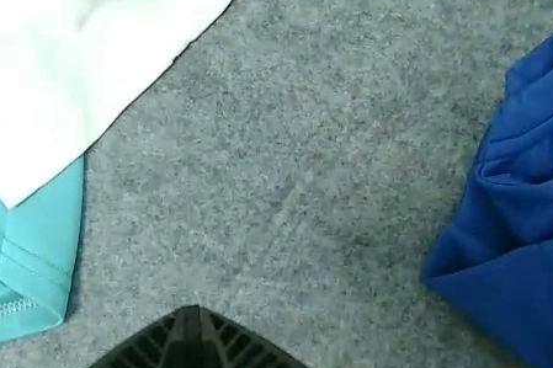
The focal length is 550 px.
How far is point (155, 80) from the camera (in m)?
0.264
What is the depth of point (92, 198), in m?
0.262
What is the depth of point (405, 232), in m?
0.265
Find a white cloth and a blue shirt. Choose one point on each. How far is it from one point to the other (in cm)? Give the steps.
White cloth: pixel (15, 41), depth ≈ 24.4 cm
Blue shirt: pixel (528, 257), depth ≈ 23.9 cm
Offset in the image plane ≈ 24.1 cm
Depth offset = 24.4 − 23.9 = 0.5 cm
Straight-line distance = √(offset in the image plane² + depth offset²) = √(24.1² + 0.5²) = 24.1 cm
